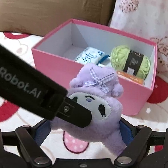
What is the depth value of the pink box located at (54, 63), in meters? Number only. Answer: 0.303
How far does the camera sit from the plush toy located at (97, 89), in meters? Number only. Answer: 0.139
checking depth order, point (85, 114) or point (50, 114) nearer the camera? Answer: point (50, 114)
